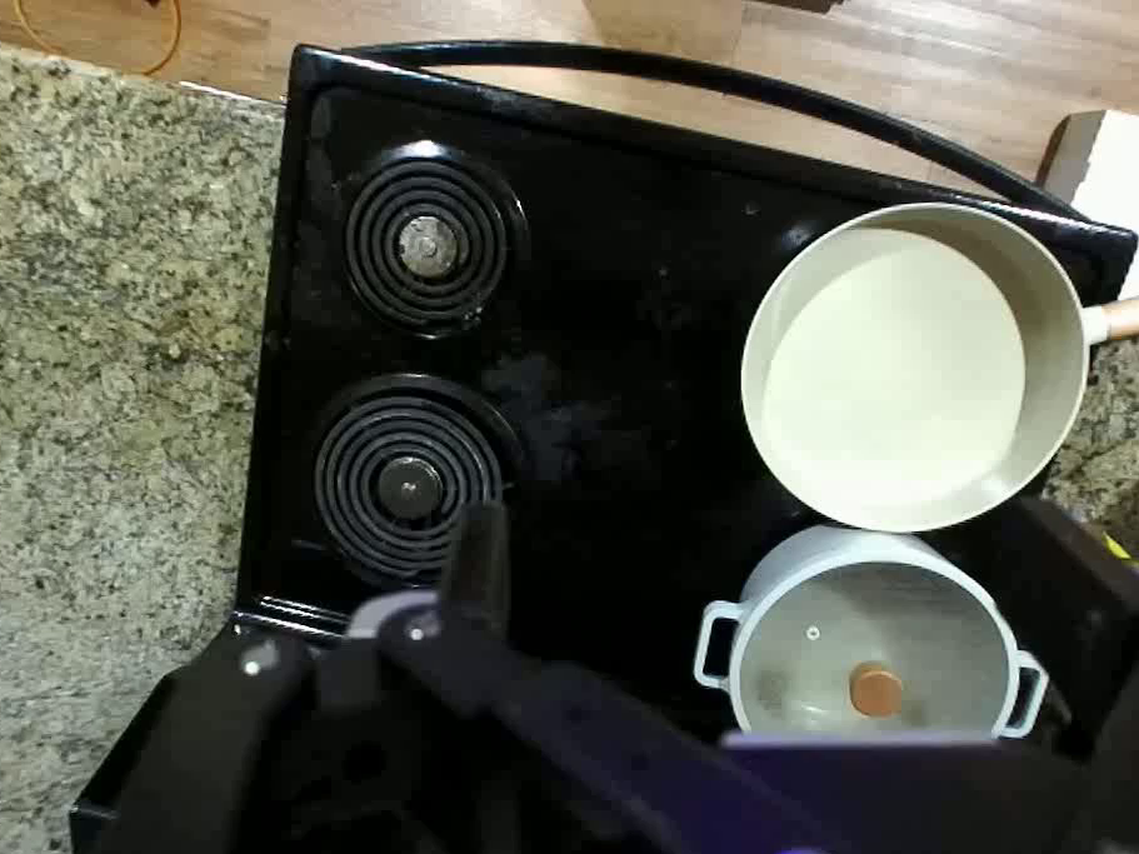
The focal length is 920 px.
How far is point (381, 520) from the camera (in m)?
0.760
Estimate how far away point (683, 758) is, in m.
0.087
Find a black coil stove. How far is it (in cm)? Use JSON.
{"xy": [632, 276], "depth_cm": 69.7}
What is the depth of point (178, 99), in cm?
70.7
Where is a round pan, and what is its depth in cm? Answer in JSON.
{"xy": [894, 363], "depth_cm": 68.8}
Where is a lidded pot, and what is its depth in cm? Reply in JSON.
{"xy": [869, 639], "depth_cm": 80.4}
